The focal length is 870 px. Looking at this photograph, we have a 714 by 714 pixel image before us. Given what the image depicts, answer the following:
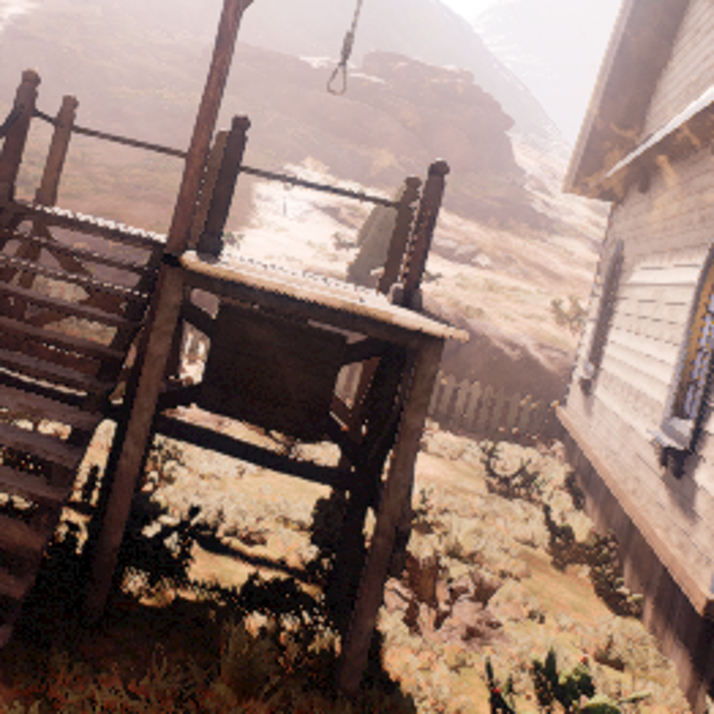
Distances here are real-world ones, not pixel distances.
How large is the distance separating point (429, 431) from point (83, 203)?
45.5 ft

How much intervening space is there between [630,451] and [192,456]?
5034 mm

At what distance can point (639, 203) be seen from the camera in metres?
14.4

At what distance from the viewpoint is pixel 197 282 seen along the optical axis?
18.2 feet

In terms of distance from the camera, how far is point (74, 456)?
18.2 feet

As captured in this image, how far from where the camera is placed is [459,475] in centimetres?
1384

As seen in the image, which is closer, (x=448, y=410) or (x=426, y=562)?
(x=426, y=562)

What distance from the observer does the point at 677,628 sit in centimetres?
865

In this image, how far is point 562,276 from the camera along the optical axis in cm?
3291

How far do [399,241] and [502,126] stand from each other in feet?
147

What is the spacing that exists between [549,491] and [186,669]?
964 centimetres

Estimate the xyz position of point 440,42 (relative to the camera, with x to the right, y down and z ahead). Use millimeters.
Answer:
(7468, -28844, 79261)

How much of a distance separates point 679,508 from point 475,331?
43.1ft

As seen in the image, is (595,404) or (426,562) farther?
(595,404)

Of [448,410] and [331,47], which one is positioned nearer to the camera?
[448,410]

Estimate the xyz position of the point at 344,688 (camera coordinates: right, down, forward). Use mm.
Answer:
(-151, 1957, 5910)

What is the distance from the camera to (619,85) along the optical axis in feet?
50.5

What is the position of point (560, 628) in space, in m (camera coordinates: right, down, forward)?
(1.62, 2.24, 8.74)

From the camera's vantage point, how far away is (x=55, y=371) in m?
5.96

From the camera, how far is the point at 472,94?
161 feet

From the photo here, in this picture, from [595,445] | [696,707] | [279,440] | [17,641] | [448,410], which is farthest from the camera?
[448,410]

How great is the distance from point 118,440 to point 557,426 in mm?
15741

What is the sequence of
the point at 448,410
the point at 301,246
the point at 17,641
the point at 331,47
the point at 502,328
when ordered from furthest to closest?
the point at 331,47 > the point at 301,246 > the point at 502,328 > the point at 448,410 > the point at 17,641
